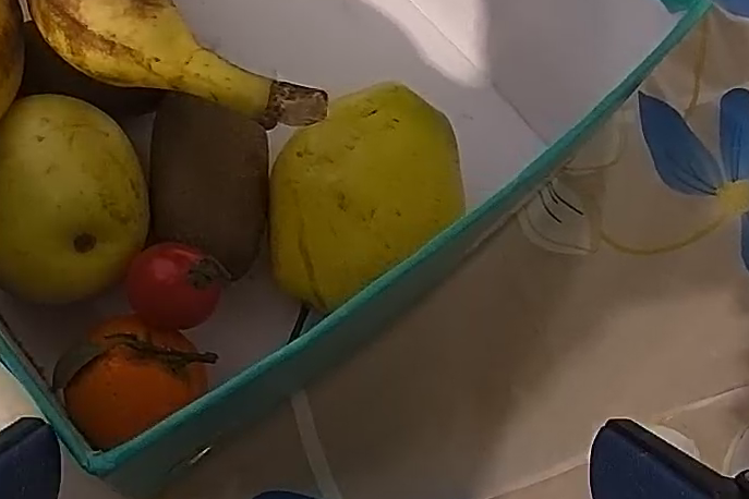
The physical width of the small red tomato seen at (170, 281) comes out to 3 centimetres.
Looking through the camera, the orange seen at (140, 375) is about 21 centimetres away.
